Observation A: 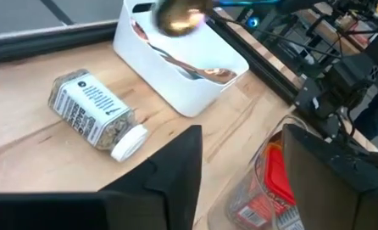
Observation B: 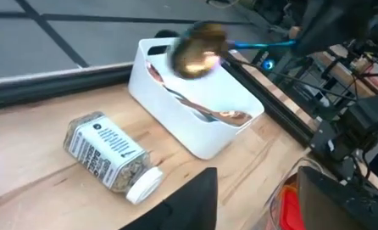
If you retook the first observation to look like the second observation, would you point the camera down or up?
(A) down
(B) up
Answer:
(B)
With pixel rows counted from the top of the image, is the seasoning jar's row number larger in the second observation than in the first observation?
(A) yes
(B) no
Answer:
(A)
